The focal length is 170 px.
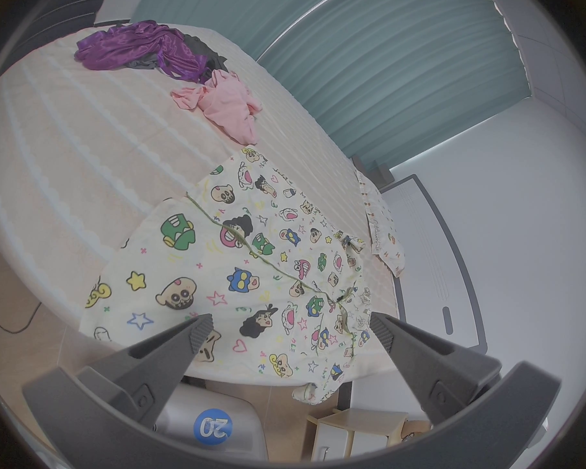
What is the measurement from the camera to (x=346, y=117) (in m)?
1.323

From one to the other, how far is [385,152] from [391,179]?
31.4 cm

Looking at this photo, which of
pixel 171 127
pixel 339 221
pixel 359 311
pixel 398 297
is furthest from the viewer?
pixel 398 297

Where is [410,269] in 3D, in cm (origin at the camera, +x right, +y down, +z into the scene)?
(79.3, 23.9, 98.5)

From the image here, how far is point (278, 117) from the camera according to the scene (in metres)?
0.619

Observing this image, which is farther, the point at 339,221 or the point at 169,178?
the point at 339,221

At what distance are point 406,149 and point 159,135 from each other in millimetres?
2033

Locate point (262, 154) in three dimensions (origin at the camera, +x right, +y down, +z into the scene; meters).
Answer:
(-0.083, -0.216, 0.423)

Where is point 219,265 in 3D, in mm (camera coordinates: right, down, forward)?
(-107, 45, 228)

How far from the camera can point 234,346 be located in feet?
0.637

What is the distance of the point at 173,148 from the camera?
23.6 cm

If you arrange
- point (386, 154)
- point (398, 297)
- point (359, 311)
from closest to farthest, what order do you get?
point (359, 311) < point (398, 297) < point (386, 154)

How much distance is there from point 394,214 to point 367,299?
105.3 cm

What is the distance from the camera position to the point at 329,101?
1.230m

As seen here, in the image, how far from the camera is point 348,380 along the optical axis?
33.4cm

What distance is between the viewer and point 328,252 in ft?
1.527

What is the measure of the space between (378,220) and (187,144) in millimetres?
959

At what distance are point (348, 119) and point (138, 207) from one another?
1.721m

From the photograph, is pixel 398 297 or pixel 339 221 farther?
pixel 398 297

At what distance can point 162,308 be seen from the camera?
152mm

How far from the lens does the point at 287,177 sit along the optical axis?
0.467 meters

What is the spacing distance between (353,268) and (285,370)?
37.4cm
